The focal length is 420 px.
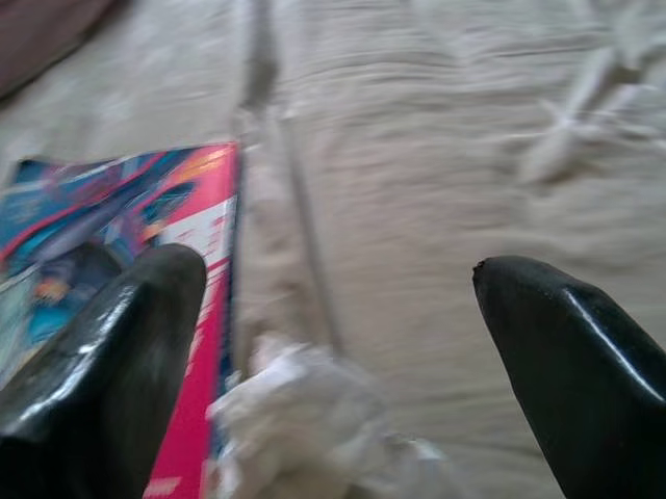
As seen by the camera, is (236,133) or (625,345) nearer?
(625,345)

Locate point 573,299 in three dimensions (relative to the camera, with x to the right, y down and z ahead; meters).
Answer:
(0.041, 0.009, 0.071)

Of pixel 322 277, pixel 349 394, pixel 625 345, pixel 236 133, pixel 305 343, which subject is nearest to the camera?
pixel 625 345

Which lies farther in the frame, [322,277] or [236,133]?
[236,133]

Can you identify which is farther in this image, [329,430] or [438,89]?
[438,89]

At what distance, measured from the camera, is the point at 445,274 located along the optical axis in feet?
0.756

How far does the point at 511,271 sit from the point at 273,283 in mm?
147

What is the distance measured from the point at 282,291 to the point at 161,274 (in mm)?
136

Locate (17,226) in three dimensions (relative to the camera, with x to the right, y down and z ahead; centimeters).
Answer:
(-19.3, -1.4, 25.3)

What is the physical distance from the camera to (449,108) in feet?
1.024

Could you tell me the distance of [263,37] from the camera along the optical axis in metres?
0.374

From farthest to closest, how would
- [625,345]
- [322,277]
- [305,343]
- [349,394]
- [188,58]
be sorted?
[188,58], [322,277], [305,343], [349,394], [625,345]

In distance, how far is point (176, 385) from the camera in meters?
0.081

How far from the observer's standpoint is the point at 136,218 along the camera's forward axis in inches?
9.90

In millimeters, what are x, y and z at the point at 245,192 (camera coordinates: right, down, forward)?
(-55, -34, 258)

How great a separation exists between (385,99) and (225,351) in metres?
0.226

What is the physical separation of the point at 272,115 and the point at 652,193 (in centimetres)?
26.0

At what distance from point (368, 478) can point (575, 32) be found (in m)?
0.394

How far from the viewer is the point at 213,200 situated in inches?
10.00

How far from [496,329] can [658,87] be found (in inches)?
13.23

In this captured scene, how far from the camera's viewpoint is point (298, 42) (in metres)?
0.371

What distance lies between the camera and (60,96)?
1.136 feet

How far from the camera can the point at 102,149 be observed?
0.306 m
